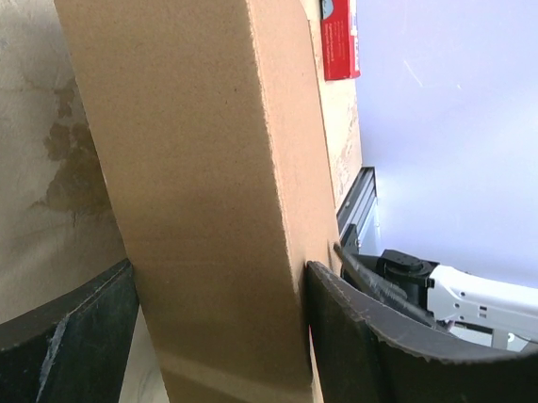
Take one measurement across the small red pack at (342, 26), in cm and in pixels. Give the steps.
Real span: about 4.8 cm
Edges: (322, 28), (357, 26)
Span in the image = sqrt((357 - 322)^2 + (28 - 26)^2) = 35 px
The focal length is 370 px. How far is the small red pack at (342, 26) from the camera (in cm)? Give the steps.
Depth = focal length * real span / span in the image = 370 * 4.8 / 35 = 50.7 cm
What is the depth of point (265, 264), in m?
0.11
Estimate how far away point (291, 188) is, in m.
0.12
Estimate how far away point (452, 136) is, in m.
0.70
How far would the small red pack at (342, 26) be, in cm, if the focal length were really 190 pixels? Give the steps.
Depth = focal length * real span / span in the image = 190 * 4.8 / 35 = 26.1 cm
